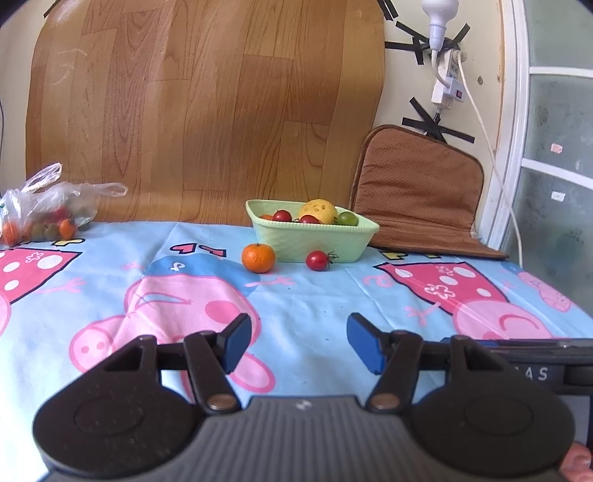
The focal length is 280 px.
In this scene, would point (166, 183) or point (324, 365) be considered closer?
point (324, 365)

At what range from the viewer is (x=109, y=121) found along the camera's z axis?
0.380 meters

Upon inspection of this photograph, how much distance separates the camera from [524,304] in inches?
11.94

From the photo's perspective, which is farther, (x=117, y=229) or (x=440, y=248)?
(x=440, y=248)

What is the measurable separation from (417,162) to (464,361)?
1.822 ft

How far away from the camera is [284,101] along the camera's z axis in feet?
1.431

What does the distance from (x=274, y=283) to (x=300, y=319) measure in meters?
0.064

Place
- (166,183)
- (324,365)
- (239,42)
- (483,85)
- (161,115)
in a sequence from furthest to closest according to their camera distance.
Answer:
1. (483,85)
2. (166,183)
3. (161,115)
4. (239,42)
5. (324,365)

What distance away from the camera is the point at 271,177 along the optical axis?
1.672 ft

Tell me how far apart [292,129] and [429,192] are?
33.5cm

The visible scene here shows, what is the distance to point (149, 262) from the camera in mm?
286

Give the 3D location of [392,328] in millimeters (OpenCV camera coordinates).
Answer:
(81, 66, 236)

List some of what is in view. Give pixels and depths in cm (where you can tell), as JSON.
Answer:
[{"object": "brown cushion", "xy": [419, 192], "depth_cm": 56.6}, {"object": "orange mandarin", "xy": [258, 257], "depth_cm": 29.5}, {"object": "wooden board", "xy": [208, 103], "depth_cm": 41.2}, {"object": "light green basket", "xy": [315, 246], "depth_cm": 33.8}, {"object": "yellow fruit", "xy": [318, 211]}]

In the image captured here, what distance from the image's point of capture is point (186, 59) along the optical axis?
0.366m

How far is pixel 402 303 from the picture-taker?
27.8 centimetres

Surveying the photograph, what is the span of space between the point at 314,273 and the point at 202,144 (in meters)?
0.319

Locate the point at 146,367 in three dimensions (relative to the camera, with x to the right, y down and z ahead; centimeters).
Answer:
(-4.6, 3.3, 6.7)

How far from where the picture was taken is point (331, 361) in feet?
0.625
